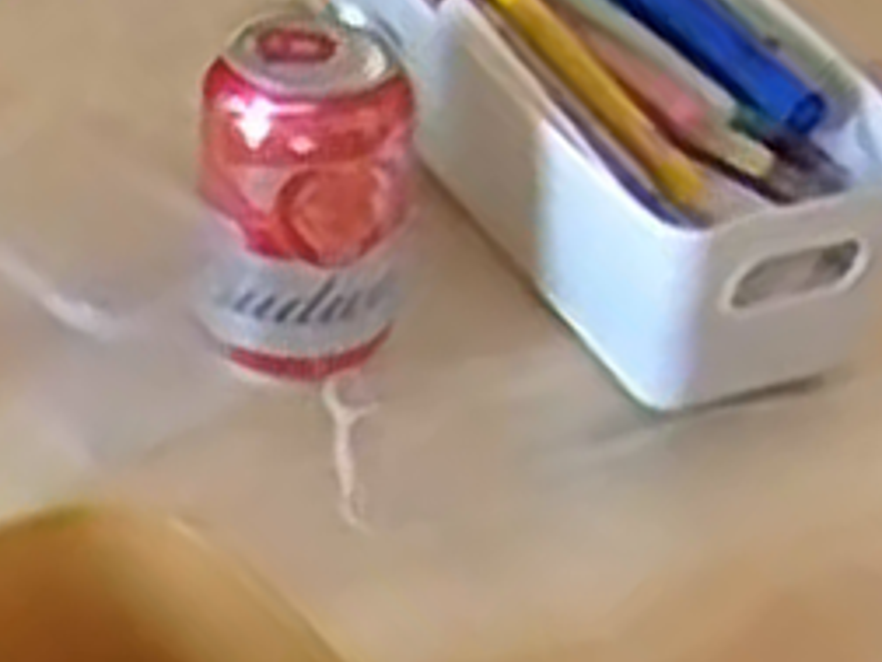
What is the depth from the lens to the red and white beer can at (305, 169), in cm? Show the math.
Opposite edges: (305, 3), (305, 382)
Real span parallel to the image plane ≈ 11.6 cm
Span in the image = 382 - 3 = 379 px
Focal length ≈ 2450 px
Depth = focal length × real span / span in the image = 2450 × 11.6 / 379 = 75.0 cm
